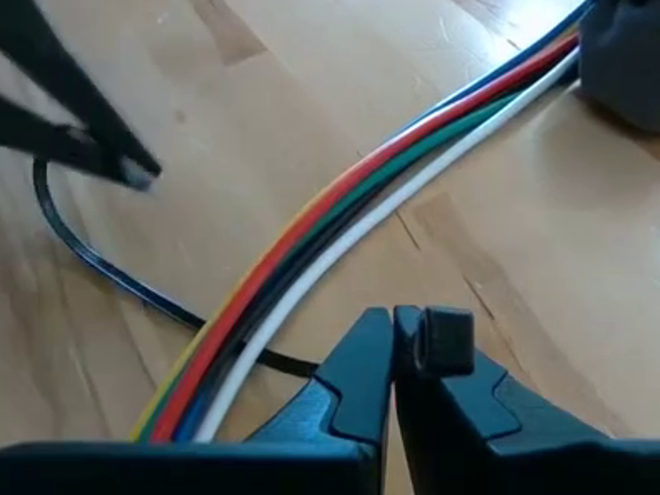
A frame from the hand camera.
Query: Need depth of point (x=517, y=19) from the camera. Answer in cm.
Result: roughly 25.4 centimetres
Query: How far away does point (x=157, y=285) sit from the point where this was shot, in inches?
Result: roughly 7.0 inches
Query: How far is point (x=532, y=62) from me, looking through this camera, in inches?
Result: roughly 8.8 inches
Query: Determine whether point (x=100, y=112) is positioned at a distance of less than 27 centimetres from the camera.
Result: yes
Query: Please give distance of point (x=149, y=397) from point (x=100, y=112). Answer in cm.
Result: roughly 8.4 centimetres
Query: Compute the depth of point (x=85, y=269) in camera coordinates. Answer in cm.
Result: roughly 18.3 centimetres
